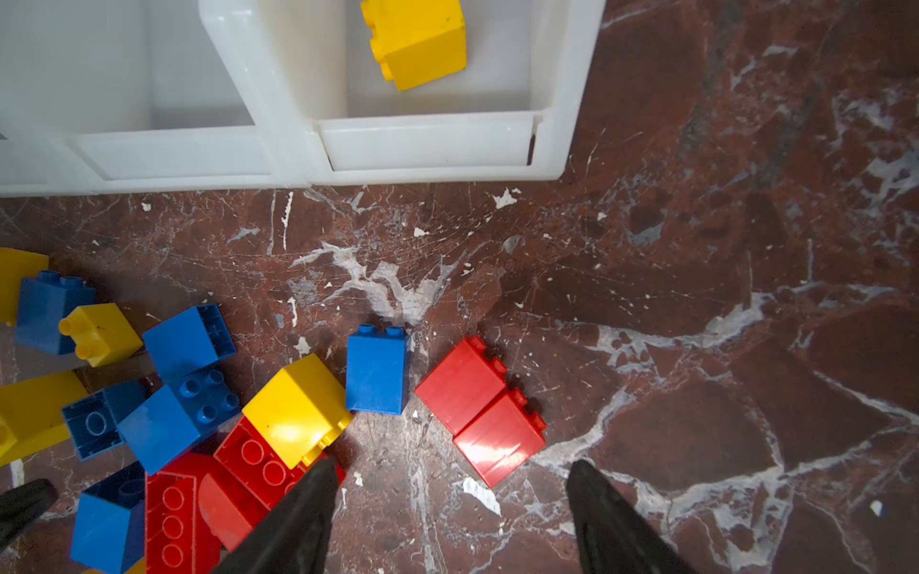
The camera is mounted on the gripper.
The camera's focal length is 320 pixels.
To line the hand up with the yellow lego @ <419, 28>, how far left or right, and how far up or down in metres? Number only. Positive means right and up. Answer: (-0.015, +0.119)
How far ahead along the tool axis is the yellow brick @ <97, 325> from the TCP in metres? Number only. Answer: 0.096
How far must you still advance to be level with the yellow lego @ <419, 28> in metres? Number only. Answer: 0.111
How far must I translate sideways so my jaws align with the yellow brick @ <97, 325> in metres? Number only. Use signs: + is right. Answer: -0.209
